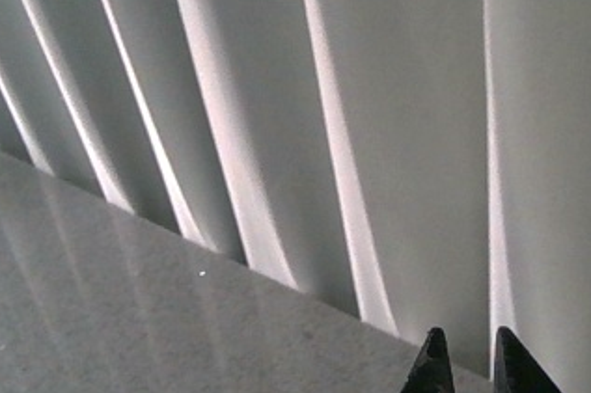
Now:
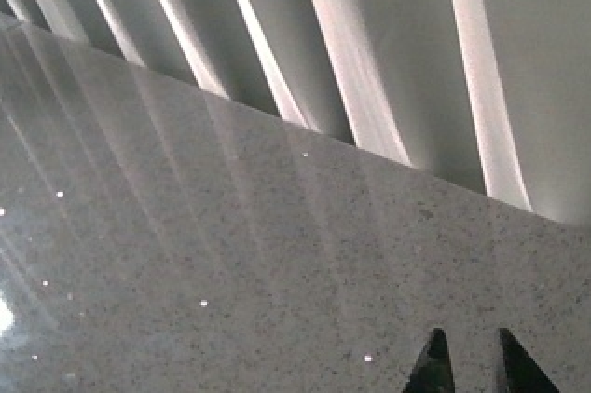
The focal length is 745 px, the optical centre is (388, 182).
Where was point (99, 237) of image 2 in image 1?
[0, 347]
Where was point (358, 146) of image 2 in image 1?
[251, 268]
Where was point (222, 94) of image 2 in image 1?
[128, 208]
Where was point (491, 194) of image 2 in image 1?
[364, 319]
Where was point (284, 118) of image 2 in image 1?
[185, 236]
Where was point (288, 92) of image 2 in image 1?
[188, 212]
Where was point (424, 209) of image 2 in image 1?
[305, 330]
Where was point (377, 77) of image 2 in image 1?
[268, 213]
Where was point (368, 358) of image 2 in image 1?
out of view
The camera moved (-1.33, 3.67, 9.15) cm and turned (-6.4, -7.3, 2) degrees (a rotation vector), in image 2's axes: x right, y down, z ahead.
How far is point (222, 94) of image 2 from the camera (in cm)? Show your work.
Same point in image 1: (128, 208)
Lens distortion: small
Corrected for the turn = (128, 208) rotated by (6.4, 7.3, -2) degrees = (230, 132)
Shift in y = 132 - 94 = 38 px
Pixels from centre = 132 - 182 = -50 px
Depth = (focal length * move down - pixels from centre * move ahead) / shift = (745 * 3.67 - (-50) * 9.15) / 38 = (2734.15 - (-457.5)) / 38 = 3191.65 / 38 = 84.0 cm
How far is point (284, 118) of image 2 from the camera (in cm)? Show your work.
Same point in image 1: (185, 236)
Lens distortion: small
Corrected for the turn = (185, 236) rotated by (6.4, 7.3, -2) degrees = (285, 157)
Shift in y = 157 - 118 = 39 px
Pixels from centre = 157 - 182 = -25 px
Depth = (focal length * move down - pixels from centre * move ahead) / shift = (745 * 3.67 - (-25) * 9.15) / 39 = (2734.15 - (-228.75)) / 39 = 2962.9 / 39 = 76.0 cm
